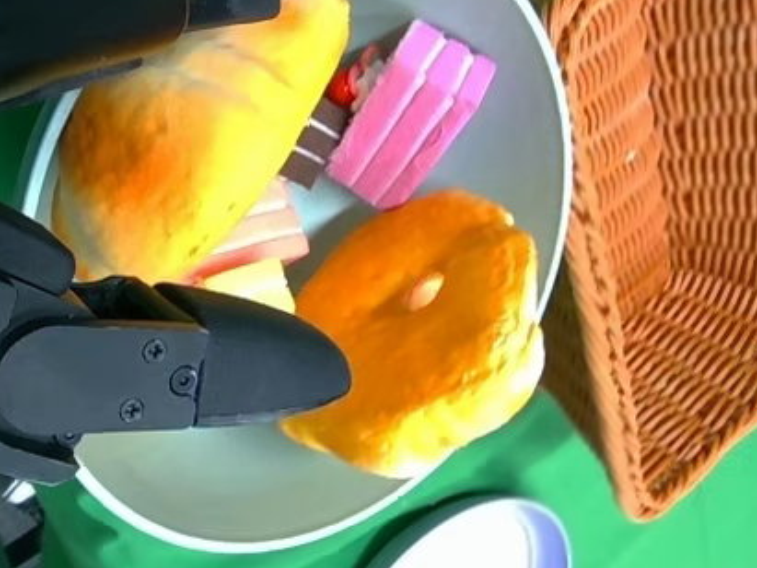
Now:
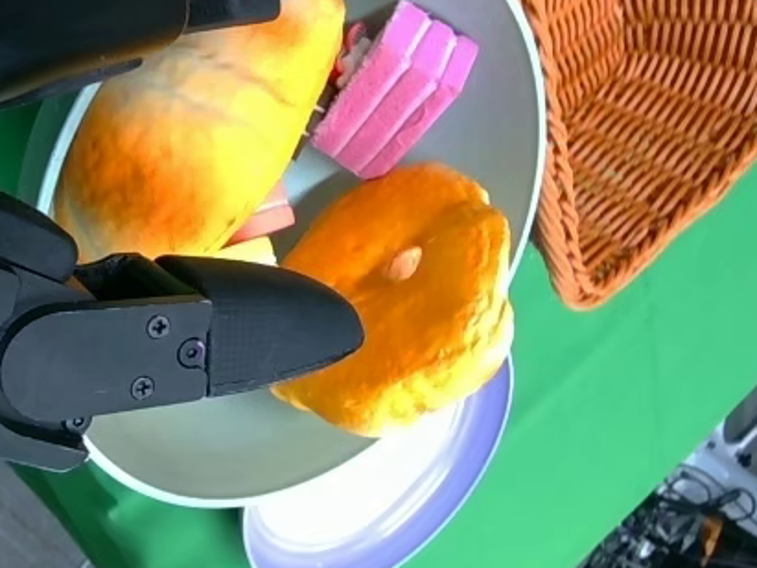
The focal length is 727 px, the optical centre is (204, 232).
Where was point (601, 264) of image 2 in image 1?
[658, 477]
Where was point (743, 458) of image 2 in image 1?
out of view
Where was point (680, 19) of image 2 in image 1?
[721, 246]
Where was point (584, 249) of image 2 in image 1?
[642, 461]
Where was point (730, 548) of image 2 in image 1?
out of view
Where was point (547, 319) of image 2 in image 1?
[600, 504]
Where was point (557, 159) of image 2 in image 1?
[622, 398]
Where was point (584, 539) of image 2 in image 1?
out of view
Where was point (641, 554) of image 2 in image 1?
out of view
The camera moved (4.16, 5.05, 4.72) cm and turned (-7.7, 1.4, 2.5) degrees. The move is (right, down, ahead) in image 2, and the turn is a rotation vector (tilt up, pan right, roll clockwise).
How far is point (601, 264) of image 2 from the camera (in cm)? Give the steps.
Same point in image 1: (658, 477)
Lens distortion: too large to triangulate
Depth ~ 34.2 cm
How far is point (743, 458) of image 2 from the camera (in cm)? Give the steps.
Same point in image 1: out of view, so can't triangulate
Depth ~ 231.4 cm
